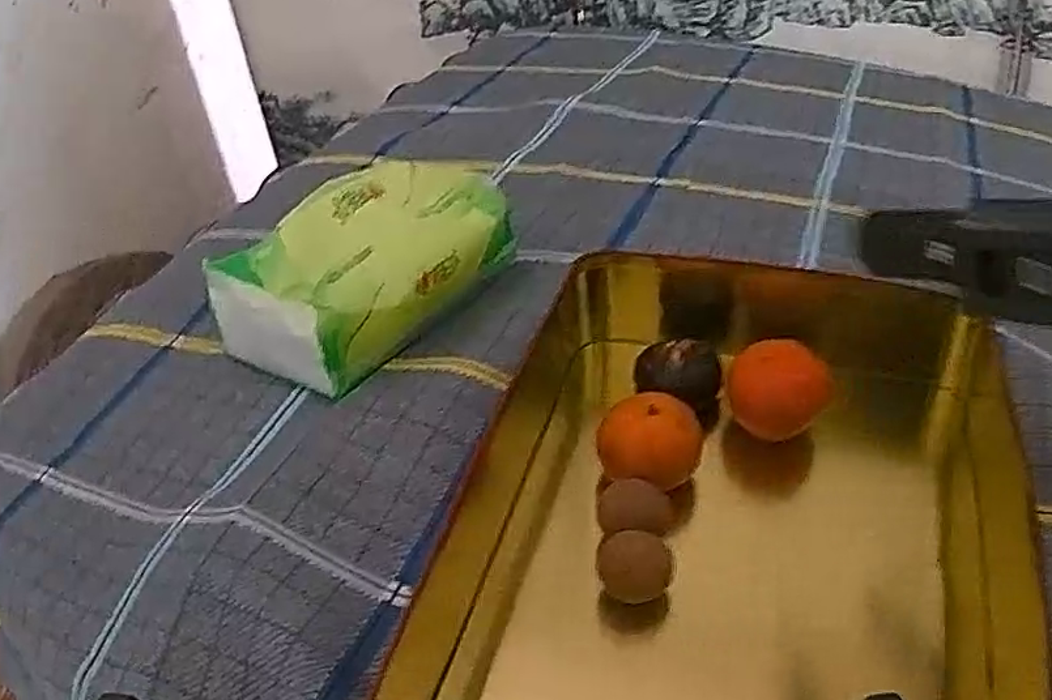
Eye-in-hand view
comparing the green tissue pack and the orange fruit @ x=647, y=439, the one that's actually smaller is the orange fruit.
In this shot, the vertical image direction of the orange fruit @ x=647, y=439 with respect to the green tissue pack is down.
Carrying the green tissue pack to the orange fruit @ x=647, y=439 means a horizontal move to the right in the frame.
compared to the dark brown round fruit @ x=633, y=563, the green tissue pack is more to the left in this shot.
